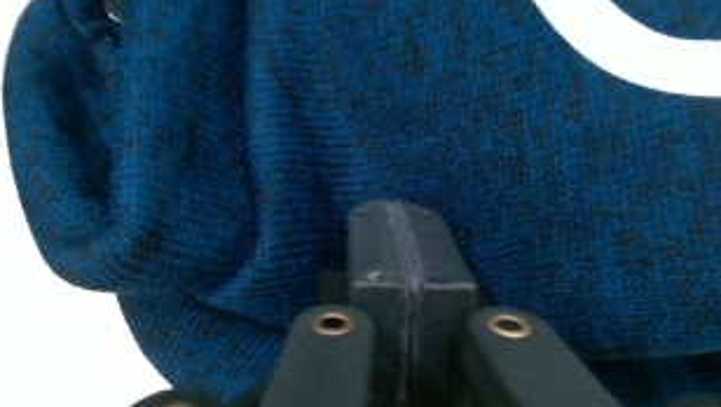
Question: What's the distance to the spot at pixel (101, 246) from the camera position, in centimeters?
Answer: roughly 9.0cm

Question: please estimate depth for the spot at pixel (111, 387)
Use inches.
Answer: roughly 4.4in

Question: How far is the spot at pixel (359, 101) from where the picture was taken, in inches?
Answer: roughly 4.5in

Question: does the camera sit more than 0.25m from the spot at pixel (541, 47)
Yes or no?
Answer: no

